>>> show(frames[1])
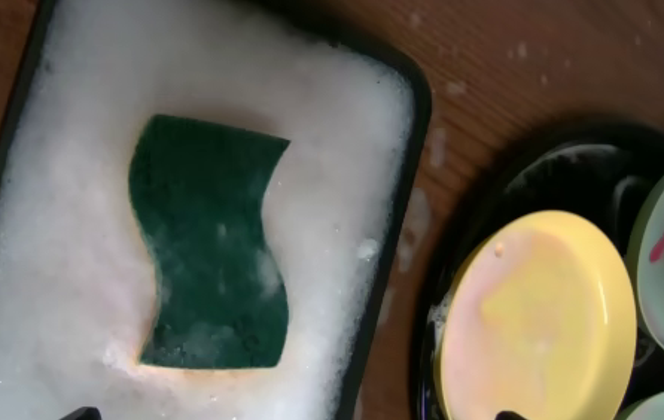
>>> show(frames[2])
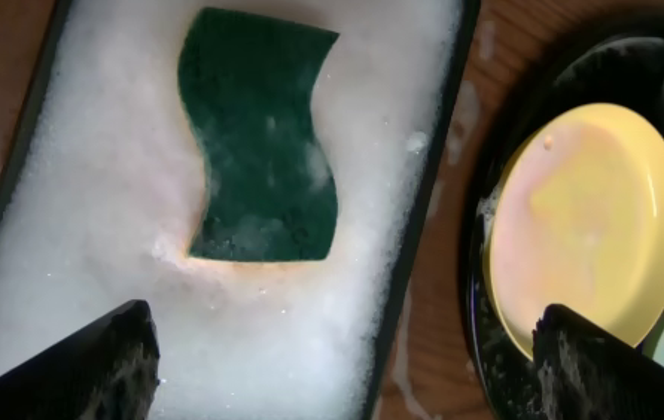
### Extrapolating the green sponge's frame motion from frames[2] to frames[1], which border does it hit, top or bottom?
bottom

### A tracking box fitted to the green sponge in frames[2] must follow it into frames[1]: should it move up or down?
down

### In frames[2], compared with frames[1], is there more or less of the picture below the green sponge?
more

